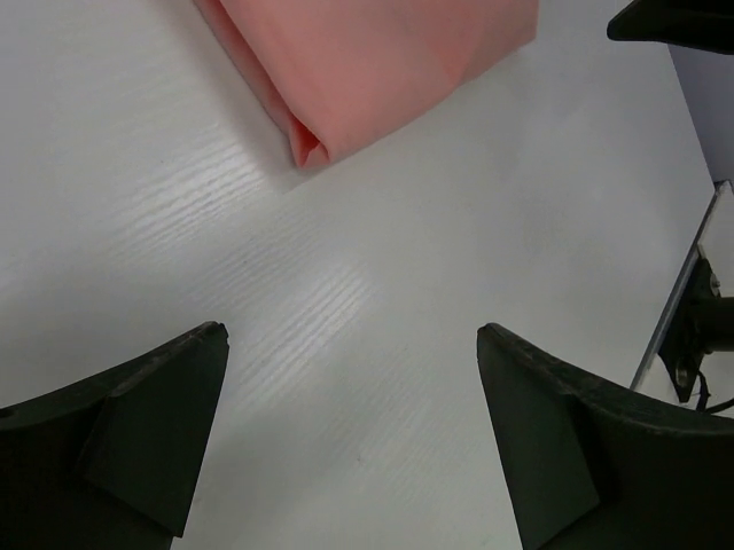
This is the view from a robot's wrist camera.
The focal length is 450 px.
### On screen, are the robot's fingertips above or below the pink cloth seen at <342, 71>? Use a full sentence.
In the image, the robot's fingertips are below the pink cloth seen at <342, 71>.

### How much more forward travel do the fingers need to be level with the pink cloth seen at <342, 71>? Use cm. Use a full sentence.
Along where the gripper points, the separation between its tips and the pink cloth seen at <342, 71> is 13.0 cm.

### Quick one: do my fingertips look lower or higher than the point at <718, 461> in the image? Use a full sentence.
In the image, the fingertips appear higher than the point at <718, 461>.

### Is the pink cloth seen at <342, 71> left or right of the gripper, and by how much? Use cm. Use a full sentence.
Lining my fingers up with the pink cloth seen at <342, 71> takes a sideways move of 0.7 cm to the left.

